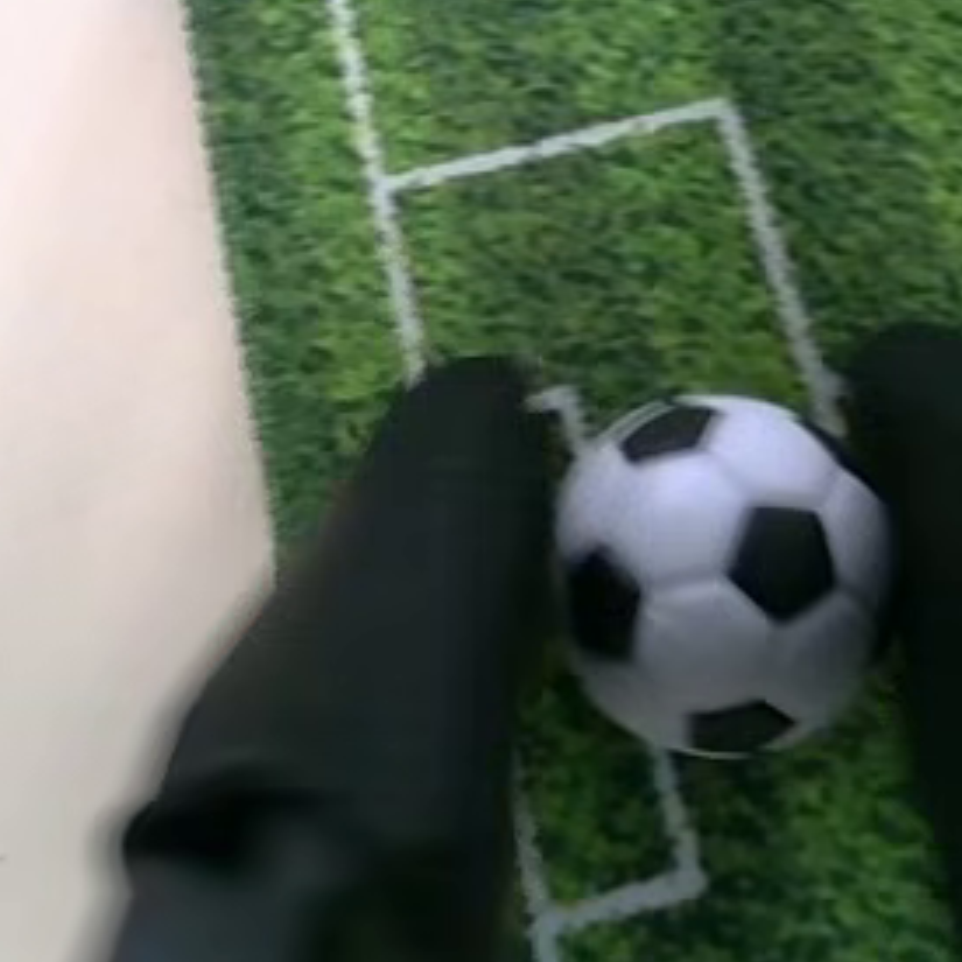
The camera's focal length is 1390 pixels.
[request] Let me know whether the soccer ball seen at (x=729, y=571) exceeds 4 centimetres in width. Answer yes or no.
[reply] no
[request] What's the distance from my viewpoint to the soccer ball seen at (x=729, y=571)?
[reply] about 8.0 centimetres
